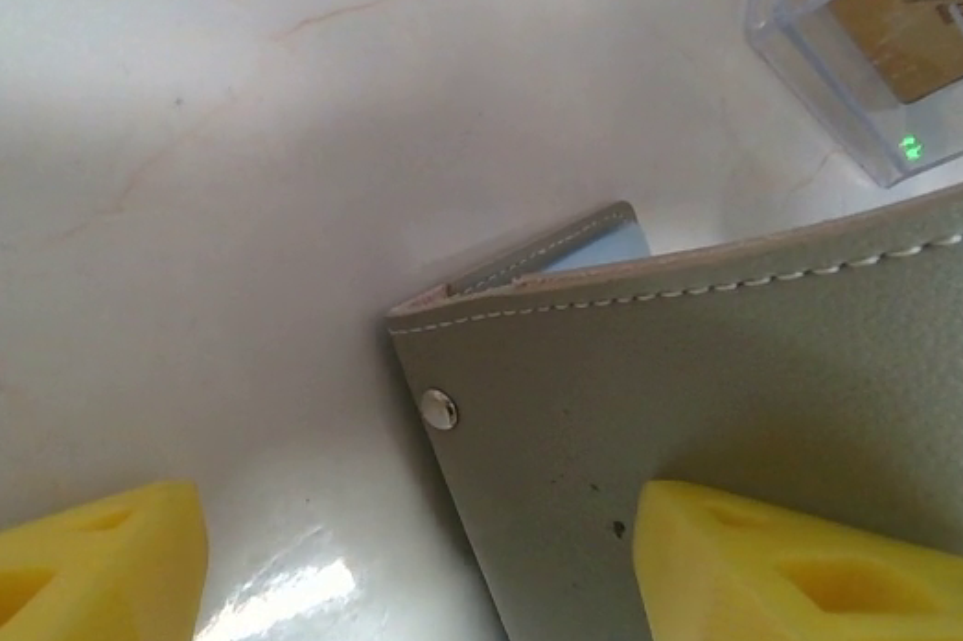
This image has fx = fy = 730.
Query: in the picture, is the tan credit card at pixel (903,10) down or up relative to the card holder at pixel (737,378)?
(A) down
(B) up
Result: B
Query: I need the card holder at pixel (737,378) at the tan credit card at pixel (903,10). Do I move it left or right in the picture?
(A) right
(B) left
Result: A
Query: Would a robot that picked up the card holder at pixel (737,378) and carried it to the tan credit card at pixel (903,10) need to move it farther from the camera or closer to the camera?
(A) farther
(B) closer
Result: A
